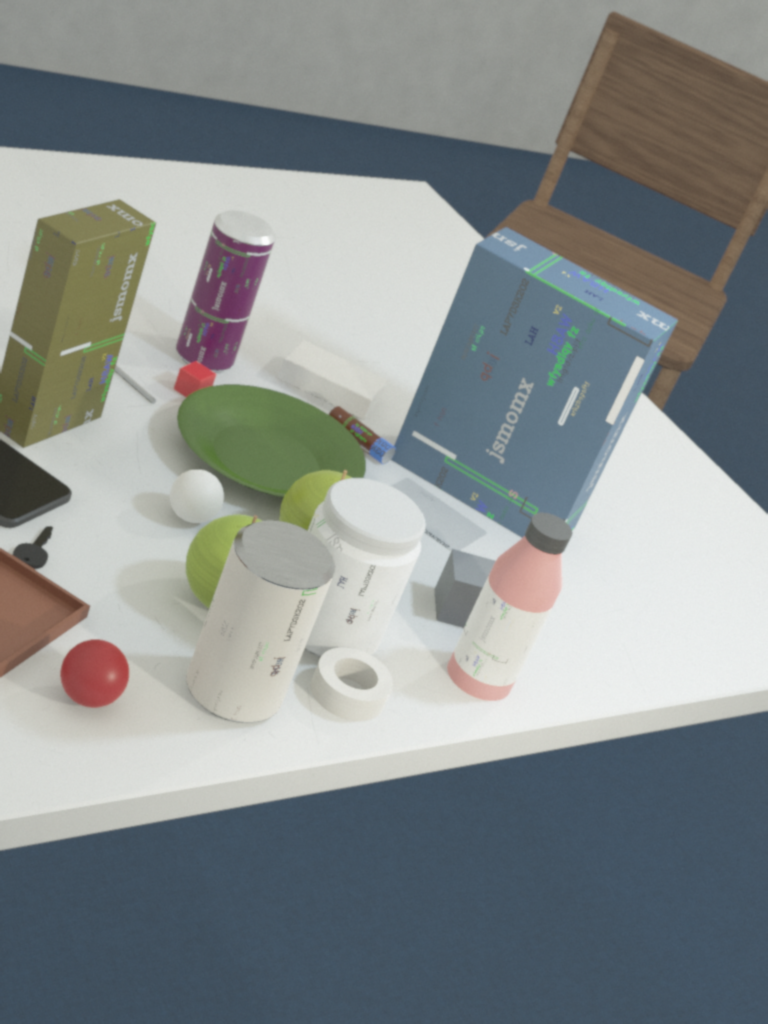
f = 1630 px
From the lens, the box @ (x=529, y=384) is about 1.3m away.
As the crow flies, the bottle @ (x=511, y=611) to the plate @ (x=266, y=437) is 0.3m.
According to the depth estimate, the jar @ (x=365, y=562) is 1.1m from the camera.
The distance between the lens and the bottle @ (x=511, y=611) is 1.1m.
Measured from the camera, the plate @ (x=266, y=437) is 1.3m away.
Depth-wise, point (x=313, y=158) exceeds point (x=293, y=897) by 2.1m.
